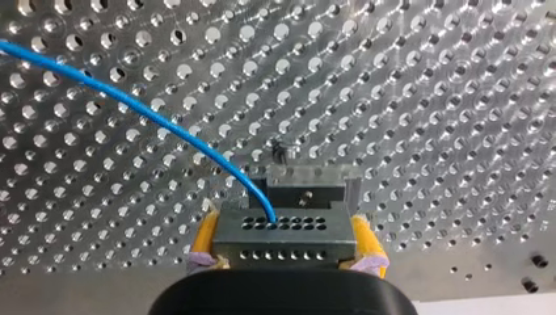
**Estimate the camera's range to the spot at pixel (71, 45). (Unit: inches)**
9.1

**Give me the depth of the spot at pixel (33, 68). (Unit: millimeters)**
237

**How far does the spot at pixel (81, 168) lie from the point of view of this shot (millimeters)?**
272

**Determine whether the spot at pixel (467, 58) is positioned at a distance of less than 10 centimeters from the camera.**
no

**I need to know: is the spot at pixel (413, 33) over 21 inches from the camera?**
no

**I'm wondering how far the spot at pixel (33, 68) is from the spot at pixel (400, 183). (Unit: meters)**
0.251

